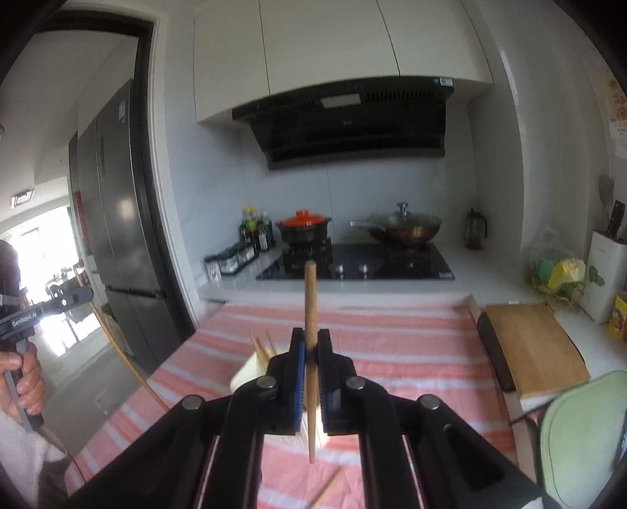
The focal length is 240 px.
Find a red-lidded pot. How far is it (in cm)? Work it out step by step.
Location: (303, 228)
Endpoints: (279, 228), (327, 225)
Apparent size = √((327 - 279)² + (228 - 225)²) = 48 px
Real size ≈ 20.6 cm
Depth = focal length × real size / apparent size = 240 × 20.6 / 48 = 103.0 cm
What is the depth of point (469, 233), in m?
0.958
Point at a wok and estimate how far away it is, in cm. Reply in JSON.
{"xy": [403, 228], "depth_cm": 78.7}
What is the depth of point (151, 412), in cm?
40.1
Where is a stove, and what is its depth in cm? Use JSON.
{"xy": [432, 264], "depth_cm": 84.9}
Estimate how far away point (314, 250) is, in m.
1.021
